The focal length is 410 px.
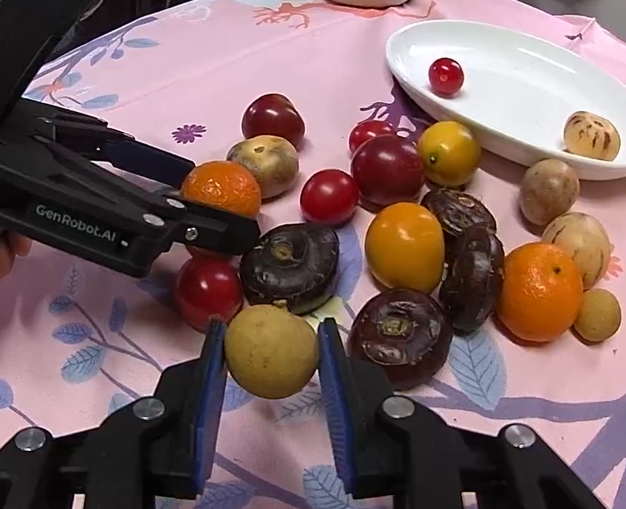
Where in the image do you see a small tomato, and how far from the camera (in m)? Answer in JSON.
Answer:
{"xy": [446, 76], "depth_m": 0.281}

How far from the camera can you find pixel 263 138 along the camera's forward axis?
227mm

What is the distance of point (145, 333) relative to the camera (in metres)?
0.171

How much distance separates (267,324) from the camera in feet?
0.358

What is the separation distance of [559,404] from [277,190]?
18.2 cm

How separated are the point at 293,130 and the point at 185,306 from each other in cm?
13.4

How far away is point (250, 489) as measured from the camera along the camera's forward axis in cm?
13.0

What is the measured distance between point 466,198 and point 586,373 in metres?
0.111

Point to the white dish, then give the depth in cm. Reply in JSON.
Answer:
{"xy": [532, 61], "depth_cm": 34.5}

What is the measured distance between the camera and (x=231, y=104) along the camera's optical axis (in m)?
0.305

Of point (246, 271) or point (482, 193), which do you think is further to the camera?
point (482, 193)

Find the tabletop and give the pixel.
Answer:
(611, 432)

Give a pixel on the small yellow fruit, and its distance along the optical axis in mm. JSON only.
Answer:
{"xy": [271, 351], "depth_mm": 105}

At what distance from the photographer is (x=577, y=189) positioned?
0.194m

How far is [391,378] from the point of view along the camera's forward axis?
0.150 meters

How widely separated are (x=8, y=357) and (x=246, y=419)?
126mm

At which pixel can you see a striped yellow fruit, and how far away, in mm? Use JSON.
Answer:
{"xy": [591, 136], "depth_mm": 219}

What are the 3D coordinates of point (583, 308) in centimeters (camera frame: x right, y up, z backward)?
(13.0, -2.8, -16.2)

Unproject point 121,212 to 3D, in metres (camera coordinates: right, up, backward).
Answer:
(-0.058, 0.012, -0.114)

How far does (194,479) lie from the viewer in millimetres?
63

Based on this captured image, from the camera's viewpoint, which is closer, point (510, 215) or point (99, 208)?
point (99, 208)

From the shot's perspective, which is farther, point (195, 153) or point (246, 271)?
point (195, 153)
